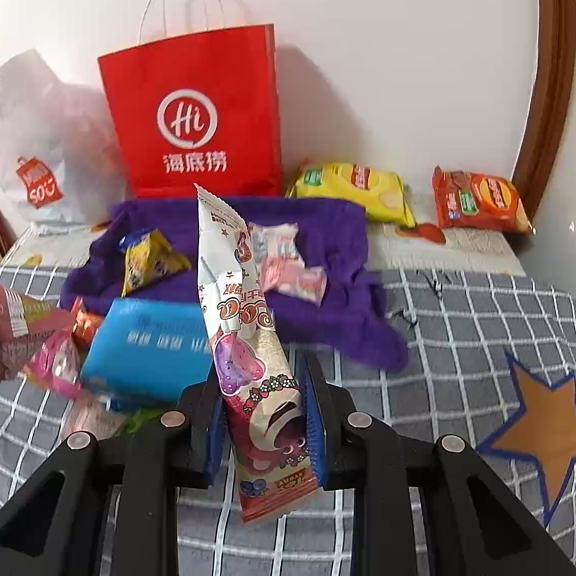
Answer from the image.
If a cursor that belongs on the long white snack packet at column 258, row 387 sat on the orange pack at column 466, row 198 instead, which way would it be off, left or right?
right
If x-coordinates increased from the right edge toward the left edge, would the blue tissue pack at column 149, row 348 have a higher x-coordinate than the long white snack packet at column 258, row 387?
yes
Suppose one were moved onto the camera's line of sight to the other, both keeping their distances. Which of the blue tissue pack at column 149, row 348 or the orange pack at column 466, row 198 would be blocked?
the orange pack
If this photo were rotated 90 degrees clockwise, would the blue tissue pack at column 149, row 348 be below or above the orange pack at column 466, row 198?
above
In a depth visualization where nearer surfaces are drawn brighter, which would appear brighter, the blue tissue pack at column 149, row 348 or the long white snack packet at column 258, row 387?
the long white snack packet
